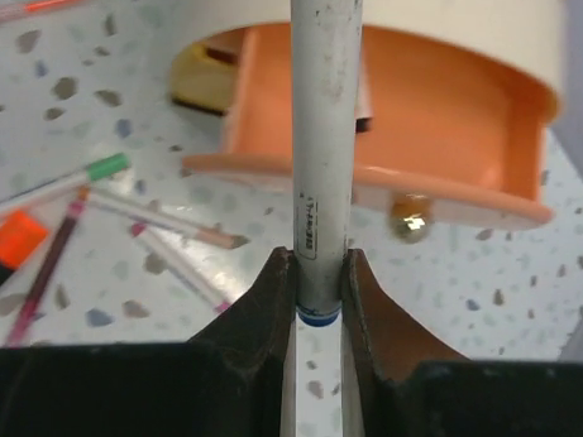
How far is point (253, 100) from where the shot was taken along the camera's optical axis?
0.23 metres

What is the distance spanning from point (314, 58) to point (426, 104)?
0.20 m

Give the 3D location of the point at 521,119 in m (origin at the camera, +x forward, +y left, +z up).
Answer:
(0.299, -0.144, 0.062)

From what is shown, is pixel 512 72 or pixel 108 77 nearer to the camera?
pixel 512 72

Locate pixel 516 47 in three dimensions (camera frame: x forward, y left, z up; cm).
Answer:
(21.6, -10.2, 7.8)

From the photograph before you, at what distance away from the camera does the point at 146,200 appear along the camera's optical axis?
15.76 inches

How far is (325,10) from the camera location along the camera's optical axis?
0.09m

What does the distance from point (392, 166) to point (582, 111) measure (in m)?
0.43

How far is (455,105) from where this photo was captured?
0.29m

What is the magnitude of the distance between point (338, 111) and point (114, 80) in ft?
1.10

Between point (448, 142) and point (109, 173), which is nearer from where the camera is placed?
point (448, 142)

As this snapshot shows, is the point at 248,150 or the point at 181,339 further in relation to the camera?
the point at 181,339

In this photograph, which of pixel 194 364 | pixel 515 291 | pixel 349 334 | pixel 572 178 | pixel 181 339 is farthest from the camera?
pixel 572 178

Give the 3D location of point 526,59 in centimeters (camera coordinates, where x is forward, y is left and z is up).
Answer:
(22.0, -10.9, 7.3)

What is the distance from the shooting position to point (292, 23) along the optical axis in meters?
0.10

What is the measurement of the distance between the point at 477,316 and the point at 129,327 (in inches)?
14.02

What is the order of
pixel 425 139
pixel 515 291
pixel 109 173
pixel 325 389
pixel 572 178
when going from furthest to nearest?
pixel 572 178, pixel 515 291, pixel 325 389, pixel 109 173, pixel 425 139

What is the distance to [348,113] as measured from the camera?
0.344 feet

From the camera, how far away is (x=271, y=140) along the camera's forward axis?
0.24 metres

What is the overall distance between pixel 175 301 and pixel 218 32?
247 mm

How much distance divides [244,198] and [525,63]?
0.27 metres

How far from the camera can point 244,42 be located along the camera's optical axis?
22.1 centimetres

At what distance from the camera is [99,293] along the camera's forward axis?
387 mm
